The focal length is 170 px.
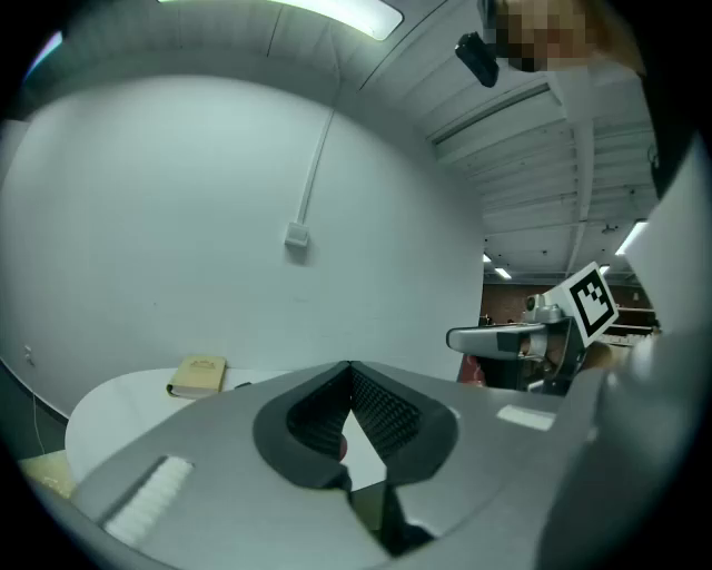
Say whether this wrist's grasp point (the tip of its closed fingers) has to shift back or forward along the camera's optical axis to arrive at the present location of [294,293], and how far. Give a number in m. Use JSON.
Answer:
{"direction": "forward", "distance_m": 0.563}

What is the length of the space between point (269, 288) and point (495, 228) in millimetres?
3293

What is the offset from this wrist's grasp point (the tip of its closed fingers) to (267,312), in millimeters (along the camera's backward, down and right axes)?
(-512, 62, -347)

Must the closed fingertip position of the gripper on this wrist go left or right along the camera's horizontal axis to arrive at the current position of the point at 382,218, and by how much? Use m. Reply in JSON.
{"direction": "right", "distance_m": 0.155}

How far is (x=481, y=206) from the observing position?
1.641 metres

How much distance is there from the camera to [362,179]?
0.815 m

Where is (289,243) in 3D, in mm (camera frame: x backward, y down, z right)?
(-633, -159, -249)

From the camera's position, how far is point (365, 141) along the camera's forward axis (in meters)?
0.819

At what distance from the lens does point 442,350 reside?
48.00 inches

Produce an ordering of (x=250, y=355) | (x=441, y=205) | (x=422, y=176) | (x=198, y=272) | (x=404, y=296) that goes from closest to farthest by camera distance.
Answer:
(x=198, y=272) → (x=250, y=355) → (x=404, y=296) → (x=422, y=176) → (x=441, y=205)

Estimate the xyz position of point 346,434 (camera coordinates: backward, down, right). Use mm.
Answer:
(-363, 410, -16)

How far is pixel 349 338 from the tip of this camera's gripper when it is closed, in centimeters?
72.9

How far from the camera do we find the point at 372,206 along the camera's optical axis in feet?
2.782

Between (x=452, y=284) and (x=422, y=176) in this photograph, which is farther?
(x=452, y=284)

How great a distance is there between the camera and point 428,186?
1102mm

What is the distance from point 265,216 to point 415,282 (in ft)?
2.944

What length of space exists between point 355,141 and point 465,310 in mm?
1607

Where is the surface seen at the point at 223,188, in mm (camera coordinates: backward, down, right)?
(-513, -375, -512)

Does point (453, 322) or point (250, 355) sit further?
point (453, 322)

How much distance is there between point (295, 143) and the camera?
2.082ft

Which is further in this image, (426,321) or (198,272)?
(426,321)

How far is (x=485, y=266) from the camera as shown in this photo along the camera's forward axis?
387.7cm

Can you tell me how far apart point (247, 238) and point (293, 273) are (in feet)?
0.745

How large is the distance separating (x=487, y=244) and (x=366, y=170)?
3.678 m

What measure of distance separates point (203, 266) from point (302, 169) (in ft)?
1.912

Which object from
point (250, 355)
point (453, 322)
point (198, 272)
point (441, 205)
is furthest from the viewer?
point (453, 322)

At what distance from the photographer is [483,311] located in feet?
14.657
